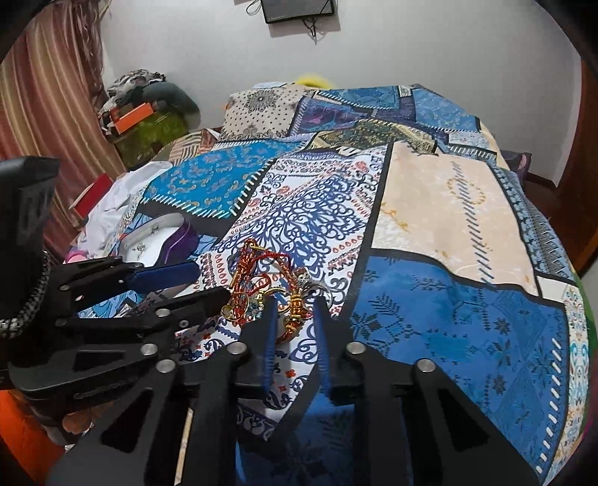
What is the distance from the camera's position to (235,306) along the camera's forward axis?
14.3 cm

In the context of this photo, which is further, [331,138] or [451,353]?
[331,138]

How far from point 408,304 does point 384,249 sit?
4.6cm

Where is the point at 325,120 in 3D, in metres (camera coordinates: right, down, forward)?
(0.095, -0.350, 0.563)

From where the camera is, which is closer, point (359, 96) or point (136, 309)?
point (136, 309)

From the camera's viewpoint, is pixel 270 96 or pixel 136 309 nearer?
pixel 136 309

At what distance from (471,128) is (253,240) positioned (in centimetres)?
65.5

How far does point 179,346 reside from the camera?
119 mm

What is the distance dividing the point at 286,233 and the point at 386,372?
5.12 inches

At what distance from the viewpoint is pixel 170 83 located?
1.16 meters

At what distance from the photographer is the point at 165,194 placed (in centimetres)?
31.8

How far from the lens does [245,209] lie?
277 millimetres

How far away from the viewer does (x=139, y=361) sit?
6.9cm

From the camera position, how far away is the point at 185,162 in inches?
14.62

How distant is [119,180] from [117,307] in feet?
2.78

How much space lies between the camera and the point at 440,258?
0.458ft

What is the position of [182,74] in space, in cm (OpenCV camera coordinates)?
(-81.0, -128.8, 122.0)
